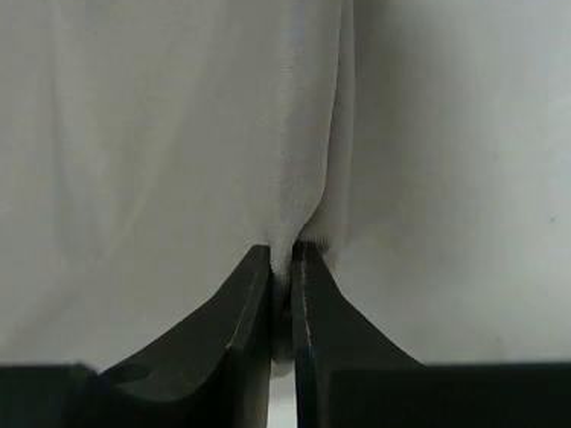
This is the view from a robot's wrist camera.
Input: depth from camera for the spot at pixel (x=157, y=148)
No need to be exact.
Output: 12in.
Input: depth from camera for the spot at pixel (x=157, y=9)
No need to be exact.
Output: 11in.
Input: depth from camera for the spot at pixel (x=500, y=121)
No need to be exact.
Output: 8in.
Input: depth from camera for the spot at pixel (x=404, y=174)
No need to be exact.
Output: 9in.
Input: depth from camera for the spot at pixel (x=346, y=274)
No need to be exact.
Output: 10in.
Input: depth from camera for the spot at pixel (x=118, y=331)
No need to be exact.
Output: 13in.
